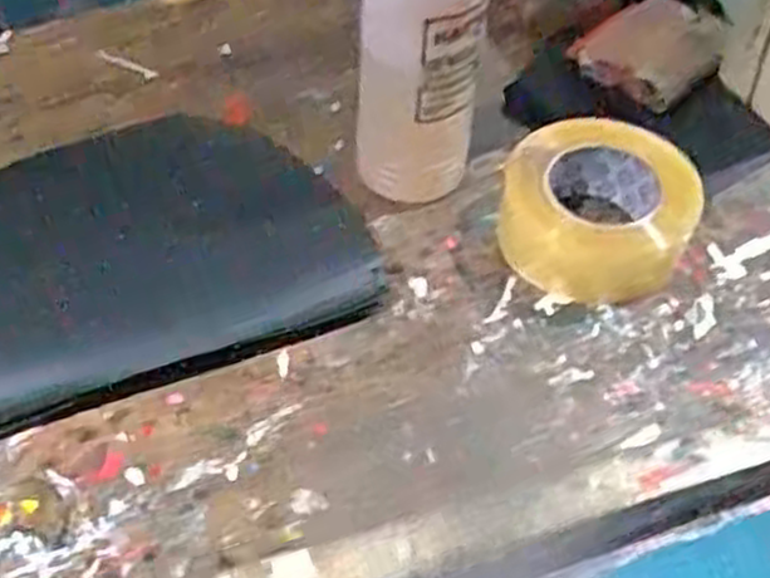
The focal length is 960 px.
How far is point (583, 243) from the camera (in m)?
0.65
